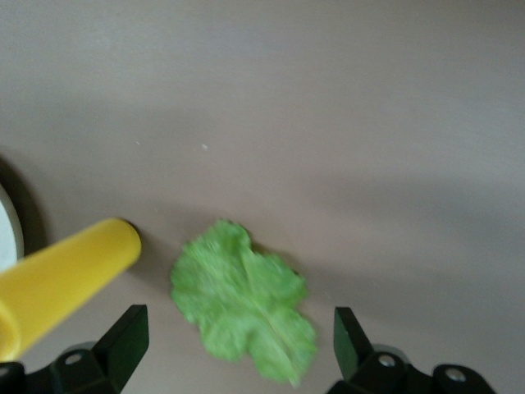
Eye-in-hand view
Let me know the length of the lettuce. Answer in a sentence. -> Lengthwise, the lettuce comes in at around 0.159 metres.
